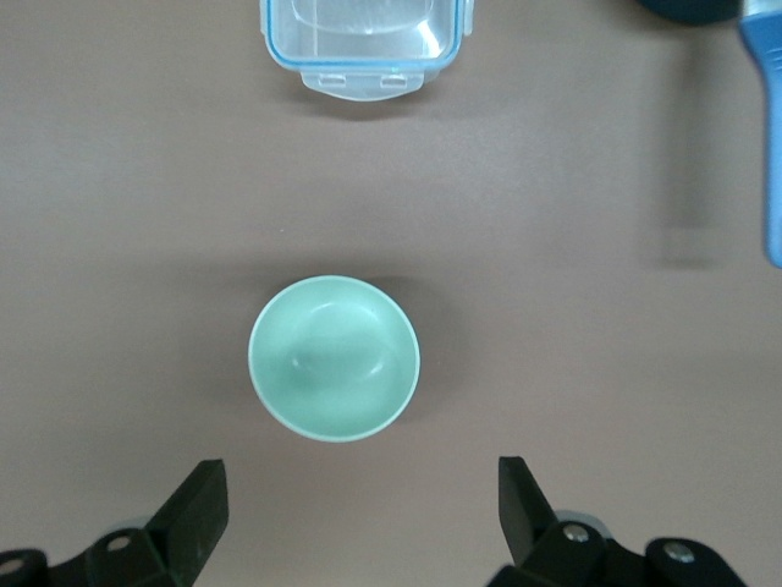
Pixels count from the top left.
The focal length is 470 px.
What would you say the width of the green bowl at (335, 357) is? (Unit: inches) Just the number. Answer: 5.3
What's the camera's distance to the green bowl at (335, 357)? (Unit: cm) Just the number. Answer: 42.1
